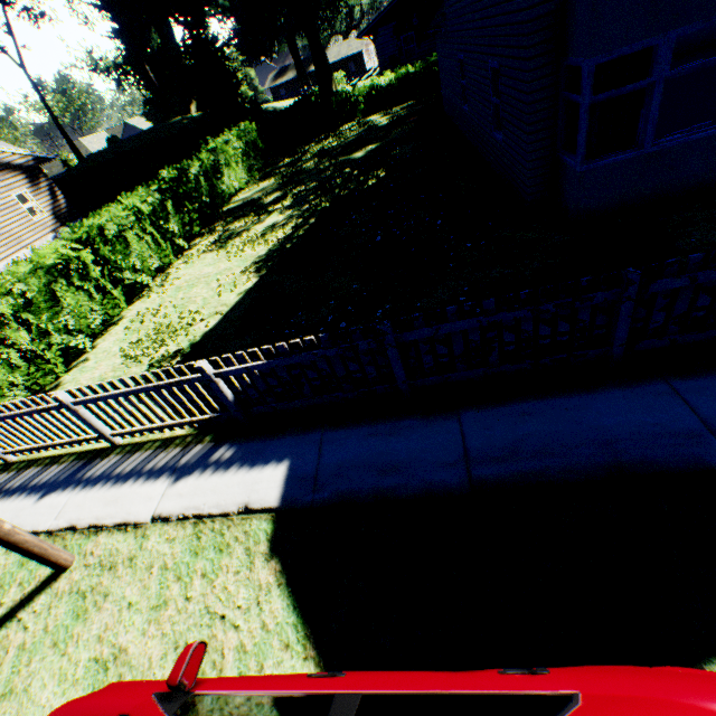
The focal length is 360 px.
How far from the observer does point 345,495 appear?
402 centimetres

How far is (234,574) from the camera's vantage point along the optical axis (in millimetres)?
3717

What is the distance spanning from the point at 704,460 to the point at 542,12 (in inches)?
278

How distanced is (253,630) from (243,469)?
187cm

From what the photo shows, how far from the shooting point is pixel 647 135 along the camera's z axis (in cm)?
590

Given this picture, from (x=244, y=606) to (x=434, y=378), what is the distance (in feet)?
10.5

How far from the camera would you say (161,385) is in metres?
5.04

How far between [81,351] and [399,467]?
29.8 ft

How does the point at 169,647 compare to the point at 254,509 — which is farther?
the point at 254,509

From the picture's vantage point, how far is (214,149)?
663 inches

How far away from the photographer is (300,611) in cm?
328

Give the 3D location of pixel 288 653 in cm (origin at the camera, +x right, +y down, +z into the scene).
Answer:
(-60, 253, 306)

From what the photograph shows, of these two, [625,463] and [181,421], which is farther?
[181,421]

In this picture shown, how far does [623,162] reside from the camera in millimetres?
6184

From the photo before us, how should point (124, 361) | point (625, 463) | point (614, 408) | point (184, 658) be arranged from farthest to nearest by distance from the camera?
1. point (124, 361)
2. point (614, 408)
3. point (625, 463)
4. point (184, 658)

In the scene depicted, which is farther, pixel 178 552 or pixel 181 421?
pixel 181 421

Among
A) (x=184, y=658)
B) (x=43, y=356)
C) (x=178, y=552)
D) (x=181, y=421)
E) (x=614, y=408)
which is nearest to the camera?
(x=184, y=658)

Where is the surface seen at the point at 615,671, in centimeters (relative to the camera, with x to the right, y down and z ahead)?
(126, 153, 174)

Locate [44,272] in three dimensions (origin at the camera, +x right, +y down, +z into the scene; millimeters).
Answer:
(-7471, -2038, 8523)

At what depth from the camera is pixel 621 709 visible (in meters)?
1.49

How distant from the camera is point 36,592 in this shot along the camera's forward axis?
4.28 metres

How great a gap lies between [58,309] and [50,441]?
3.85 meters

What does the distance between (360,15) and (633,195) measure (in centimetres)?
10310
